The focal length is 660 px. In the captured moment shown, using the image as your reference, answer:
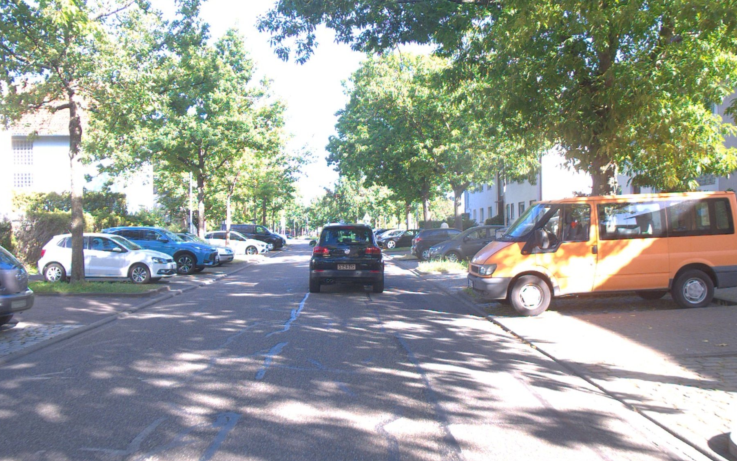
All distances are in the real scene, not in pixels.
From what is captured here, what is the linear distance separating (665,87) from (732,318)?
450 centimetres

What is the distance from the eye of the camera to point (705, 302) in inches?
461

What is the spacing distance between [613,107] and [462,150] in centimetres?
1139

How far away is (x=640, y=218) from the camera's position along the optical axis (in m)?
12.3

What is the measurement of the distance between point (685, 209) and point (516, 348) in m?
6.93

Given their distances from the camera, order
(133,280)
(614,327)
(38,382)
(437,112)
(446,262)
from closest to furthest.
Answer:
(38,382) → (614,327) → (133,280) → (446,262) → (437,112)

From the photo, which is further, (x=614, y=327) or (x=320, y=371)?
(x=614, y=327)

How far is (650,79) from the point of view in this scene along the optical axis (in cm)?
1229

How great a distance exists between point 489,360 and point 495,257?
14.1 feet

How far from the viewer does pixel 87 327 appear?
11.3 meters

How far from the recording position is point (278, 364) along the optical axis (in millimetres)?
7432

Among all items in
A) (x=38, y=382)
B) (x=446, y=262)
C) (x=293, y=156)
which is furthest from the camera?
(x=293, y=156)

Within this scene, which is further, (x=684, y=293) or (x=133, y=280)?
(x=133, y=280)

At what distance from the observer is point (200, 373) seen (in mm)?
7200

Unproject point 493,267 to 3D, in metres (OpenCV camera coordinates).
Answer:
(2.25, 0.64, 11.89)

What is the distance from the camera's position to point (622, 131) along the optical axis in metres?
13.0

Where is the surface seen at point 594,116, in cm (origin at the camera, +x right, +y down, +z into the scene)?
(487, -234, 1424)

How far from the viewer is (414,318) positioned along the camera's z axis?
11500 millimetres

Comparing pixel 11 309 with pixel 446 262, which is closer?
pixel 11 309

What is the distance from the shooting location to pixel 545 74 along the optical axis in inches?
592

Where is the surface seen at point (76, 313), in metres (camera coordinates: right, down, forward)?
(-5.66, 1.53, 12.76)

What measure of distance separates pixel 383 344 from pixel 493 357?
1.56 m

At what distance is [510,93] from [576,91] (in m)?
1.80
